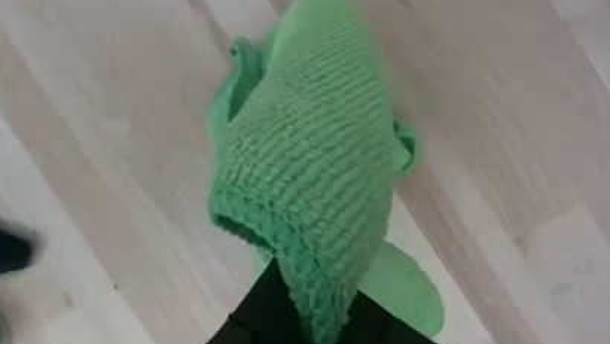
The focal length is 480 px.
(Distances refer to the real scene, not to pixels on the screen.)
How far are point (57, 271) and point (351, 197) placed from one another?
38.9 centimetres

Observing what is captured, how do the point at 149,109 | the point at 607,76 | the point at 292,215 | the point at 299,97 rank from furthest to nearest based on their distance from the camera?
1. the point at 149,109
2. the point at 607,76
3. the point at 299,97
4. the point at 292,215

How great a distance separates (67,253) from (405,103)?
0.982ft

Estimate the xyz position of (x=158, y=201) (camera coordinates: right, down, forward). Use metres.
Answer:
(-0.117, 0.024, 0.372)

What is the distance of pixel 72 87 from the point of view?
37.1 centimetres

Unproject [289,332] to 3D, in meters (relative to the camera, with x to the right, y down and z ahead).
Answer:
(-0.002, 0.024, 0.070)

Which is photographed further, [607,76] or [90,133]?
[90,133]

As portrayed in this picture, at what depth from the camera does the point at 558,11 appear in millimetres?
315

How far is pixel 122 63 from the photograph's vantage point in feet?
1.19

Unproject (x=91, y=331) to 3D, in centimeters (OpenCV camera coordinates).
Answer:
(-18.8, 14.0, 39.8)

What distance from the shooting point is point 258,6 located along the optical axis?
1.120ft

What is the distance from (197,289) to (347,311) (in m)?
0.32

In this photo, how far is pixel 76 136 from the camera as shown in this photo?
0.38 meters

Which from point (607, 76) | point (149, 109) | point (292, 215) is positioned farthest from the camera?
point (149, 109)

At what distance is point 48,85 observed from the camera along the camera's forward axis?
37.4 cm

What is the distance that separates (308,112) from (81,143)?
0.33 meters

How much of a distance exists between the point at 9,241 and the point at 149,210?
0.24m

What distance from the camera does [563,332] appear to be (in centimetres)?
33.9

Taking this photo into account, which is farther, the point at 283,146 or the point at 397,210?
the point at 397,210

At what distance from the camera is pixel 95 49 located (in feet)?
1.19

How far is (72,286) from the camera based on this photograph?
0.40 meters

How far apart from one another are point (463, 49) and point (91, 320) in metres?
0.36

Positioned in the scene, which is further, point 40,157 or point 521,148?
point 40,157
